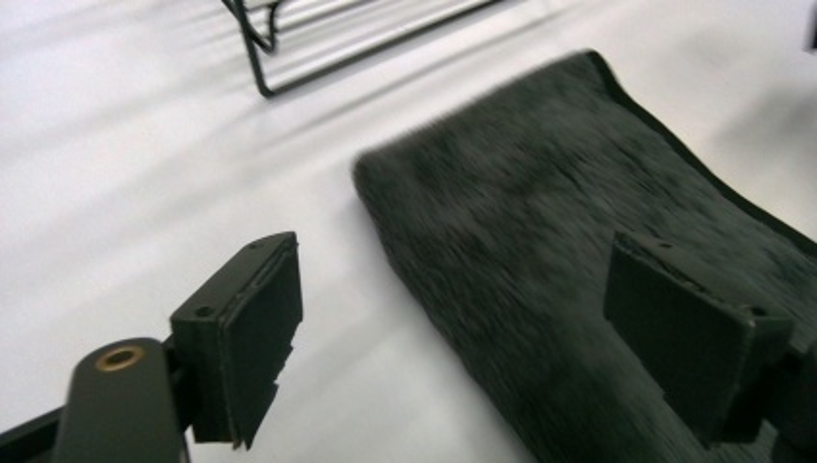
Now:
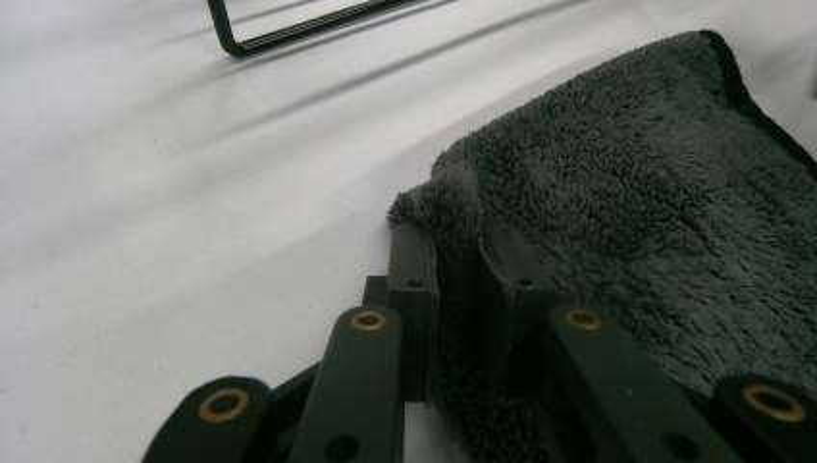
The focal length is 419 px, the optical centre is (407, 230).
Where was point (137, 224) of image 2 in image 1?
[216, 203]
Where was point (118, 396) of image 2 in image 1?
hidden
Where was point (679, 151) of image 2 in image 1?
[564, 130]
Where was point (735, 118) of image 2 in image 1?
[611, 107]
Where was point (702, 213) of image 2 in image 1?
[576, 168]
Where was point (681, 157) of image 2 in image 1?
[564, 134]
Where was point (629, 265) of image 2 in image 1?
[525, 201]
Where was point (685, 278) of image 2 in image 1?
[562, 207]
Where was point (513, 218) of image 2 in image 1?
[450, 180]
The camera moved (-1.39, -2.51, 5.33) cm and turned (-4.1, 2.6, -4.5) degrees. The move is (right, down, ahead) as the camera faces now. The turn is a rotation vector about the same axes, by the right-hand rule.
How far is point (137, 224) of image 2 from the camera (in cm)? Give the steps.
In image 1: (216, 203)
Lens distortion: small
Without the rotation = (216, 203) rotated by (4.1, -2.6, 4.5) degrees = (195, 156)
Shift in y = 156 − 224 = -68 px
Pixels from centre = 156 − 230 = -74 px
Depth = (focal length × move down − pixels from centre × move ahead) / shift = (419 × (-2.51) − (-74) × 5.33) / (-68) = (-1051.69 − (-394.42)) / (-68) = -657.27 / (-68) = 9.7 cm
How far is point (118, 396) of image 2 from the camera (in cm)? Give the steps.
In image 1: hidden, so can't triangulate
Depth by eye ≈ 9.0 cm
